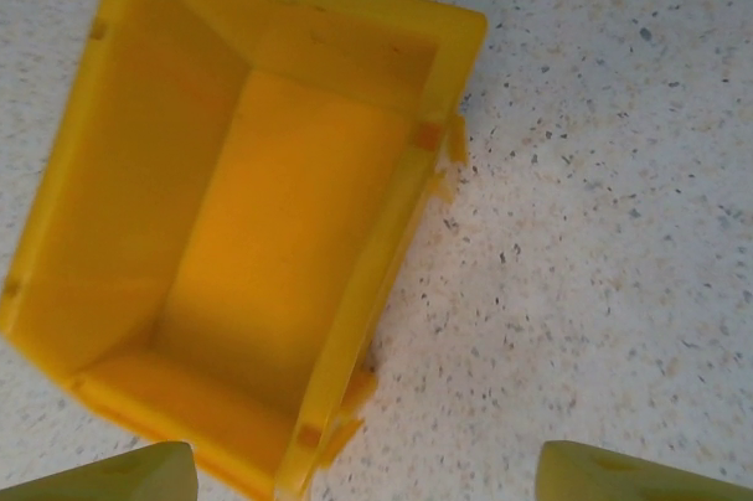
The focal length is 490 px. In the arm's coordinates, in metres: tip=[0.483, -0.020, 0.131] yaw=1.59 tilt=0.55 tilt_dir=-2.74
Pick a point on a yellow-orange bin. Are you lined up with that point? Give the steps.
Yellow-orange bin: pixel (233, 192)
Going straight down, the gripper lands at: (425, 378)
Error right in the picture ≈ -0.086 m
Error up in the picture ≈ 0.085 m
Picture right, in the arm's axes = (cos(yaw), sin(yaw)) = (cos(1.59), sin(1.59)) = (-0.019, 1.000)
Picture up, in the arm's axes = (-sin(yaw), cos(yaw)) = (-1.000, -0.019)
Move = error right × picture right + error up × picture up = -0.086 × (-0.019, 1.000) + 0.085 × (-1.000, -0.019) = (-0.083, -0.088) m
Goal = tip + move = (0.483, -0.020) + (-0.083, -0.088) = (0.400, -0.108) m
Distance to move = √((-0.083)² + (-0.088)²) = 0.121 m
Lined up (within 0.02 m)? 0.121 ≥ 0.02, so no
